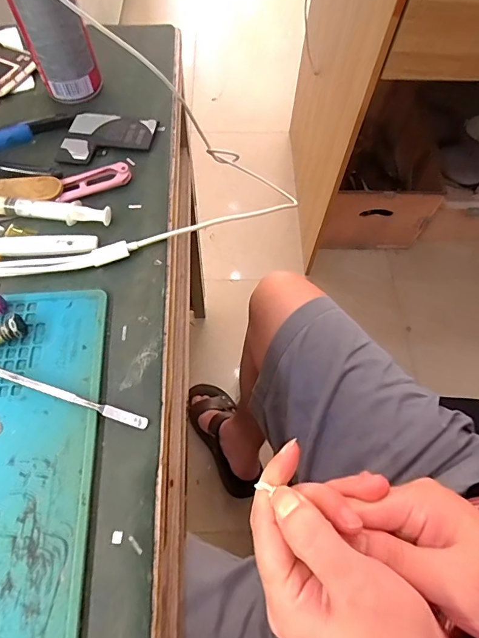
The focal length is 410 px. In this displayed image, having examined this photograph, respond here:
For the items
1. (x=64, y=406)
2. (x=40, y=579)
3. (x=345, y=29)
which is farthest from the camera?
(x=345, y=29)

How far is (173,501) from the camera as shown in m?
0.384

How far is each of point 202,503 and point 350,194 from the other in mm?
781

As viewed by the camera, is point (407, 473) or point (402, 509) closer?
point (402, 509)

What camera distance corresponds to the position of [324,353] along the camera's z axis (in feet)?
1.676

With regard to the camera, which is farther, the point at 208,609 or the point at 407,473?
the point at 407,473

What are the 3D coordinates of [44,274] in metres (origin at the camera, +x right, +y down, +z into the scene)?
(-0.141, -0.034, 0.294)

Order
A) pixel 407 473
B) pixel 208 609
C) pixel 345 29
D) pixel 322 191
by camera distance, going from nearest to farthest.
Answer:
pixel 208 609, pixel 407 473, pixel 345 29, pixel 322 191

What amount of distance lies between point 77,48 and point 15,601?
38.6 cm

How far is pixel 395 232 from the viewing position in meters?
1.127

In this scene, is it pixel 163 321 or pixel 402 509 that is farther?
pixel 163 321

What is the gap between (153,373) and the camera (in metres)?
0.268

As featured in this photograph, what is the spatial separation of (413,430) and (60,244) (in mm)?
406

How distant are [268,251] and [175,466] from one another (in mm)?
900

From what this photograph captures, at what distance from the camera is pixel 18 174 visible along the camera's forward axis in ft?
1.064

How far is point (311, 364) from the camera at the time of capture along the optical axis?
0.509 meters

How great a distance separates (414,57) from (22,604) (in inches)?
28.24

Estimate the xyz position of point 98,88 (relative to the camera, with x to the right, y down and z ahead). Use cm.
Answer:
(-13.6, -22.3, 36.5)

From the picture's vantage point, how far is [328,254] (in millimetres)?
1185

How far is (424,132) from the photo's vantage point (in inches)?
45.90

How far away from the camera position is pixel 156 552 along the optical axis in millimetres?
237

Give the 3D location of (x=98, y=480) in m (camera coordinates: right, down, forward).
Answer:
(-0.080, 0.088, 0.245)

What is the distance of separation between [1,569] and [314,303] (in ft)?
1.364
